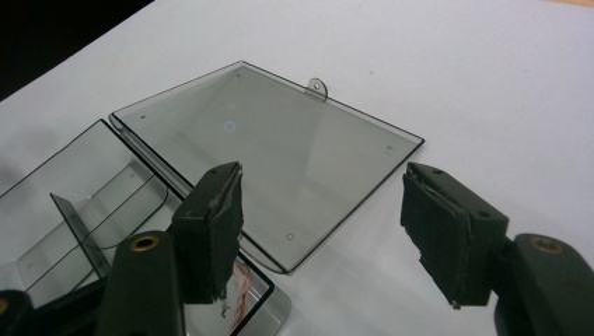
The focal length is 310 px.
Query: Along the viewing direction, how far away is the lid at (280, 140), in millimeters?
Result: approx. 224 mm
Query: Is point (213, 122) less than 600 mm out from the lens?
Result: yes
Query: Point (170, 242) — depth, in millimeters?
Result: approx. 66 mm
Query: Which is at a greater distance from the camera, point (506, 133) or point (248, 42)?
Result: point (248, 42)
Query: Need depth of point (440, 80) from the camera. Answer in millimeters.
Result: approx. 221 mm
